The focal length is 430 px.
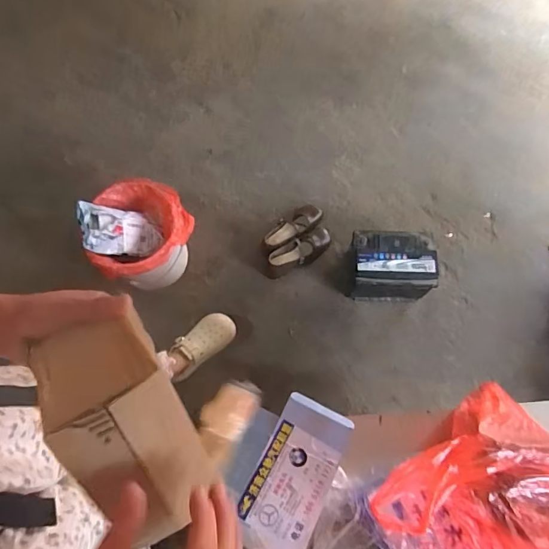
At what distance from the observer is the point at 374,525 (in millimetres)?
615

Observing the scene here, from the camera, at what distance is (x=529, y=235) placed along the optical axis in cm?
134.8

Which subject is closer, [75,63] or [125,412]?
[125,412]

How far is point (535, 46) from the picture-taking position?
1574 mm

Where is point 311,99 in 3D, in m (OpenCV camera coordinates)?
(0.135, -0.641, 1.567)

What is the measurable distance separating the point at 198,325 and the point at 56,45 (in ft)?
5.757

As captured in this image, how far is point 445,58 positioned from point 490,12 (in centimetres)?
30.9

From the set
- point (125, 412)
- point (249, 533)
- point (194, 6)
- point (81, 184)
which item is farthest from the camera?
point (194, 6)

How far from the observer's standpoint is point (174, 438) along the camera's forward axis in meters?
0.318

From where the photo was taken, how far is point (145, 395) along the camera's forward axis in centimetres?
29.3

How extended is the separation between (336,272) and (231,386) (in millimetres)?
836

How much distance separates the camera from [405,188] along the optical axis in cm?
143.6

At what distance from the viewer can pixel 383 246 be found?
119.1 centimetres

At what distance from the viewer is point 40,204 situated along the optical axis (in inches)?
65.54

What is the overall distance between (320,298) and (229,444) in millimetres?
876

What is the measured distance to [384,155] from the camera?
4.879 ft

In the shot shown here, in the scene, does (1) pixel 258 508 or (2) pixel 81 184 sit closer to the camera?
(1) pixel 258 508

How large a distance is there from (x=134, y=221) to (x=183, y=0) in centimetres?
118.1

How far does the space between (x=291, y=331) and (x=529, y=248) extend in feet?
2.576

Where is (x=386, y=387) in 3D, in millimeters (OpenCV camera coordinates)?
(320, 323, 1220)

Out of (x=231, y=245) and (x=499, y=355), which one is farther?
(x=231, y=245)

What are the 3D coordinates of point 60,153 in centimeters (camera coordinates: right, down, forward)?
(-81.2, -45.8, 161.9)

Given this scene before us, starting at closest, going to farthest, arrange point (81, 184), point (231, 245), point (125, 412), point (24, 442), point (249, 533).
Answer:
point (125, 412) → point (24, 442) → point (249, 533) → point (231, 245) → point (81, 184)
